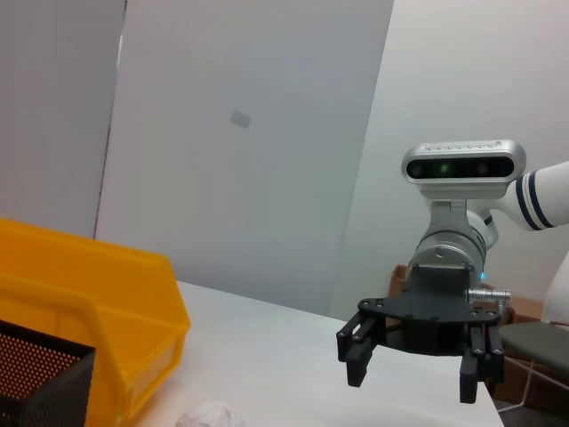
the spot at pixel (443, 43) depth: 2.13 m.
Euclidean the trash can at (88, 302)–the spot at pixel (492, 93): 2.09 m.
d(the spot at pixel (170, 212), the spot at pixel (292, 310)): 0.26 m.
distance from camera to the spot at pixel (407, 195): 2.61 m.
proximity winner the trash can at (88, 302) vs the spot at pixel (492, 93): The trash can at (88, 302).
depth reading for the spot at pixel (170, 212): 0.89 m.
